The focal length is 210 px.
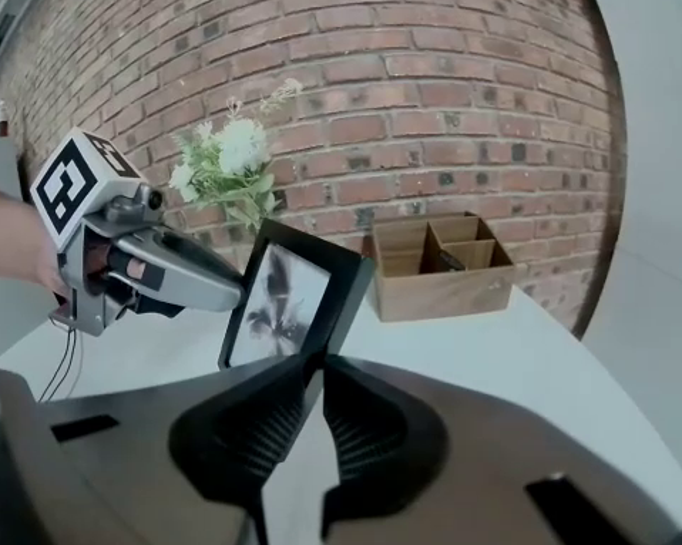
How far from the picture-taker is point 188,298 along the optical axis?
141 mm

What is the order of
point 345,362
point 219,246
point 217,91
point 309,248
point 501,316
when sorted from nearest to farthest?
1. point 345,362
2. point 309,248
3. point 501,316
4. point 217,91
5. point 219,246

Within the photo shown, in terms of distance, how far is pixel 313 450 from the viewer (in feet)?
0.53

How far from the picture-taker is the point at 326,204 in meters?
0.42

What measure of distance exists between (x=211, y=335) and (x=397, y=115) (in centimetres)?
51.3

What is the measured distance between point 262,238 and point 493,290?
305mm

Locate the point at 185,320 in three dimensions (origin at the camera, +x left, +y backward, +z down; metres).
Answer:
(0.289, -0.345, 0.097)

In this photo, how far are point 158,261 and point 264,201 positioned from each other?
22.8 centimetres

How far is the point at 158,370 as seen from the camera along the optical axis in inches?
9.25

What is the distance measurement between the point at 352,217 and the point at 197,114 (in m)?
0.41

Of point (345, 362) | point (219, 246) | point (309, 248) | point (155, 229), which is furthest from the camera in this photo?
point (219, 246)

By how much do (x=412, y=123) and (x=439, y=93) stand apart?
0.284 ft

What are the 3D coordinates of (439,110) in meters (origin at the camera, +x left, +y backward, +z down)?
(-0.198, -0.338, -0.309)

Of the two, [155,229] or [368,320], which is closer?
[155,229]

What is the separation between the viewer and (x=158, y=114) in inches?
12.41

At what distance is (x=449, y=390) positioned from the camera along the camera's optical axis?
0.07 metres

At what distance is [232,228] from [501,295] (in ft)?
1.70

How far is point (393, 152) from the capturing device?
0.38 metres

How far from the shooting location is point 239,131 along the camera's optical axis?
23.7 cm

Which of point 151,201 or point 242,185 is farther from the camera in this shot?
point 242,185

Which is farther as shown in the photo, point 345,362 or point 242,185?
point 242,185

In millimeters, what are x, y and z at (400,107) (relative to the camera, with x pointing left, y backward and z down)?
(-120, -339, -309)

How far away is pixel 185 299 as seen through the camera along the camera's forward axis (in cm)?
14.0
